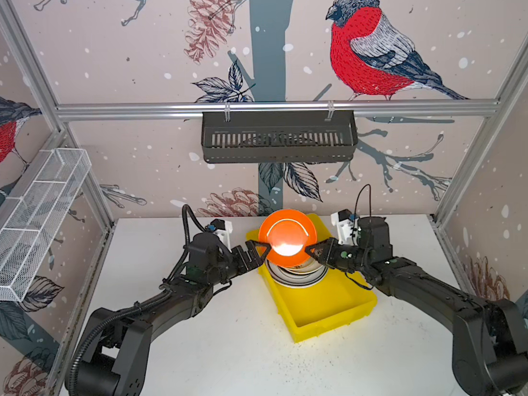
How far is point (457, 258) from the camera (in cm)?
119.3
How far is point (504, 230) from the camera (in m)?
0.946
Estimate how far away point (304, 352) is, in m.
0.928
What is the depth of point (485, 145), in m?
1.037
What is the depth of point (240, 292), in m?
1.044
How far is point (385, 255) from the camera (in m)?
0.749
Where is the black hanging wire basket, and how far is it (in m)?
(228, 137), 0.971 m
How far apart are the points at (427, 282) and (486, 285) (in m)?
0.568
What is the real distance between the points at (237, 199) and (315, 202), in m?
0.279
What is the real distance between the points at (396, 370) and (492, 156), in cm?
70.1
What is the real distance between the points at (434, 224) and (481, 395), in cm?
91.3
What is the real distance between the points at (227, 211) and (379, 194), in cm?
54.7
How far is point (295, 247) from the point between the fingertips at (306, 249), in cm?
2.9
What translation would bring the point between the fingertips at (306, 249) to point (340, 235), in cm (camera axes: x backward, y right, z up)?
7.0, 7.4, 3.4
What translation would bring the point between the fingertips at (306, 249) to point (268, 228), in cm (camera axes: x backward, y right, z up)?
0.2, -10.0, 5.4
